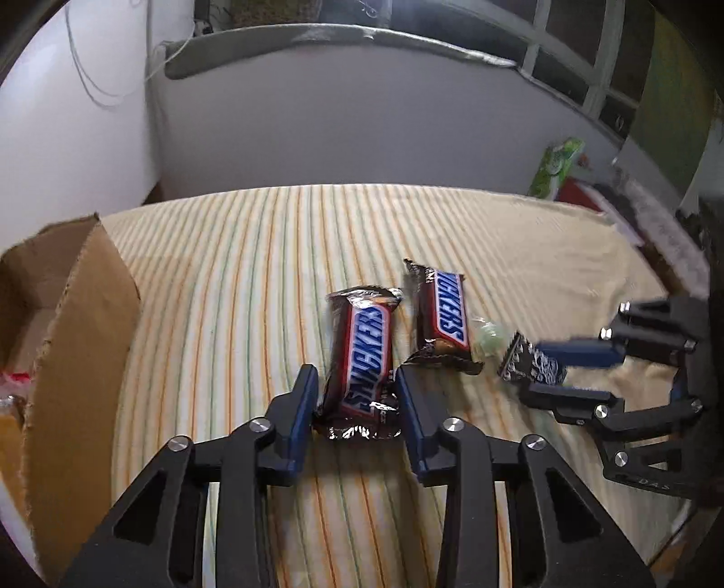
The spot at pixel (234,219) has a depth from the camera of 185mm.
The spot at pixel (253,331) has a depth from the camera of 133mm.
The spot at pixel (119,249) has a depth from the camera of 156mm.
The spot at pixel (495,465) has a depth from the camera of 63mm.
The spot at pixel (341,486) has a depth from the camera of 93mm.
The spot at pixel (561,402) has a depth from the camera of 109mm.
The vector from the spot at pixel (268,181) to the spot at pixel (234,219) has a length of 495mm.
